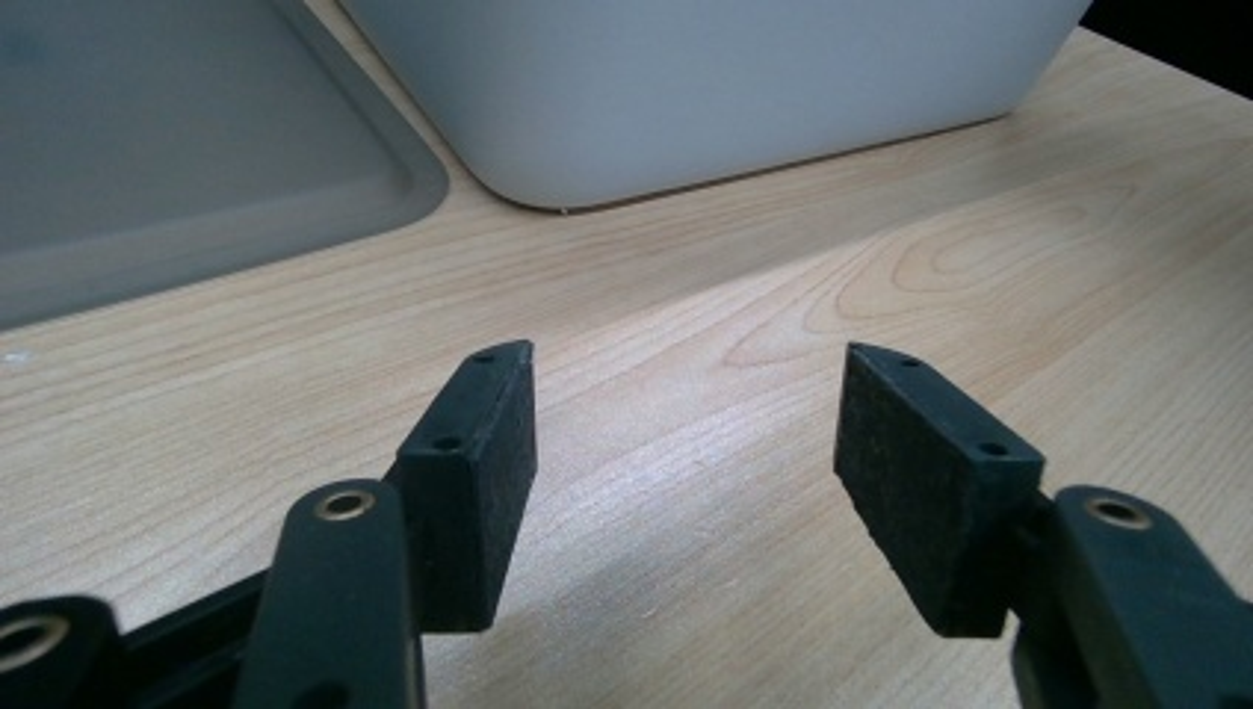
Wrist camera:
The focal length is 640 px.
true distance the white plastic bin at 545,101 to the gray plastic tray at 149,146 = 120 millimeters
